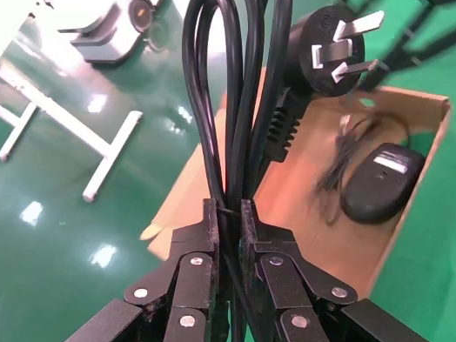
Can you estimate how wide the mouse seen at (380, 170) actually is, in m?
0.064 metres
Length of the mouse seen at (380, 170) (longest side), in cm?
9.3 centimetres
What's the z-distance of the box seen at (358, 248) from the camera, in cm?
40.3 centimetres
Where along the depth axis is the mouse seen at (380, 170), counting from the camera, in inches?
16.0 inches
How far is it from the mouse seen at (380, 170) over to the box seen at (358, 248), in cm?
8.8 centimetres
